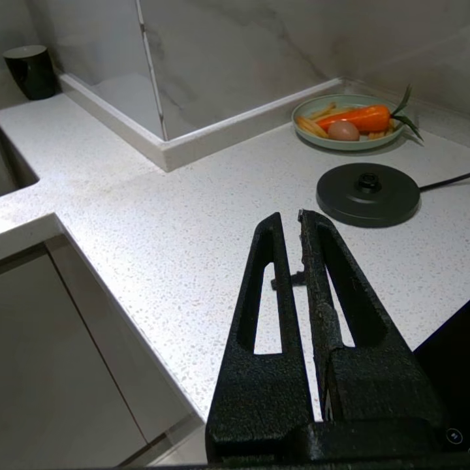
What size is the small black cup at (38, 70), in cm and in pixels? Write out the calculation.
Actual span ≈ 8.6 cm
Edges: (14, 78), (52, 66)
Apparent span = sqrt((52 - 14)^2 + (78 - 66)^2) = 40 px
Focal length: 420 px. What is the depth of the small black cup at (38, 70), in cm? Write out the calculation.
Distance from the camera = focal length * actual span / apparent span = 420 * 8.6 / 40 = 90.3 cm
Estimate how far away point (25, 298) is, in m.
0.667
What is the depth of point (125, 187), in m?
0.651
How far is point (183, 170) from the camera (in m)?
0.680
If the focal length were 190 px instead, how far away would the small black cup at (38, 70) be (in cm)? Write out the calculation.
Distance from the camera = focal length * actual span / apparent span = 190 * 8.6 / 40 = 40.9 cm
